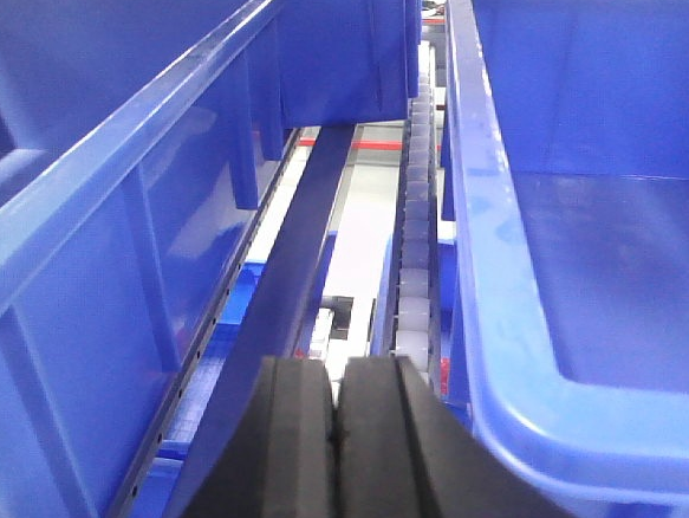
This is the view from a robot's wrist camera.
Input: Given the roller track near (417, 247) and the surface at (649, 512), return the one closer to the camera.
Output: the surface at (649, 512)
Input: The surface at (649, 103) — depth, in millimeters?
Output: 516mm
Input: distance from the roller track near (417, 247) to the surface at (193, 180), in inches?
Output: 8.1in
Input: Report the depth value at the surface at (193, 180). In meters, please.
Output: 0.355m
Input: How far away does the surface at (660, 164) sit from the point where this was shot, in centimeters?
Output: 54.8cm
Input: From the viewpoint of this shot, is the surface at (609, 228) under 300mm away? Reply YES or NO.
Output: NO
